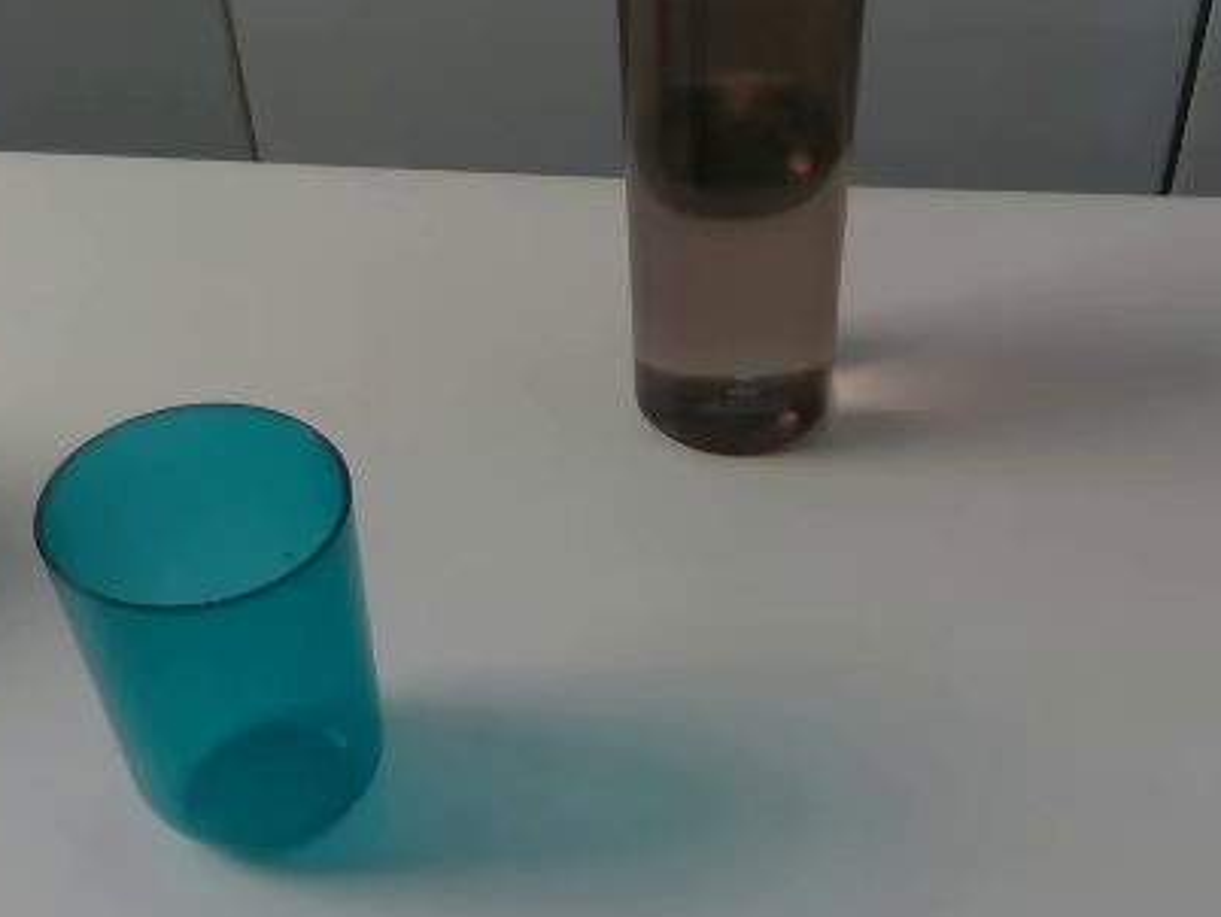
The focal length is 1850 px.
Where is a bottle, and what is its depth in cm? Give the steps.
Position in the image: (742, 59)
Edges: (630, 212), (842, 212)
Size in the image = 842 - 630 = 212 px
Actual size ≈ 6.0 cm
Depth = focal length · actual size / size in the image = 1850 · 6.0 / 212 = 52.4 cm
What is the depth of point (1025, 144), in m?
0.822
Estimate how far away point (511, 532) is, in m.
0.547
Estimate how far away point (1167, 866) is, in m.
0.467
